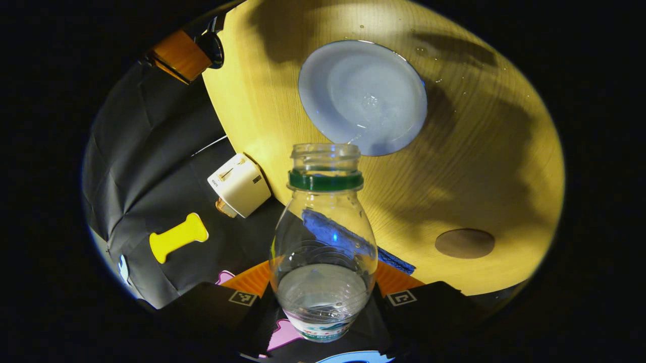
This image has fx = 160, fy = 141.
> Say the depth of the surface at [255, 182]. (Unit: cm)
48.1 cm
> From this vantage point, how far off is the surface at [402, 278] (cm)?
7.8 cm
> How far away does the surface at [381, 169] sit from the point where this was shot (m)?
0.185 m
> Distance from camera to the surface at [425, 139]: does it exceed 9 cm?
Yes
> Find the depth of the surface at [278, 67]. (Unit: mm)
149 mm
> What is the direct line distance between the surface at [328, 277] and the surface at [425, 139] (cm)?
14.2 cm
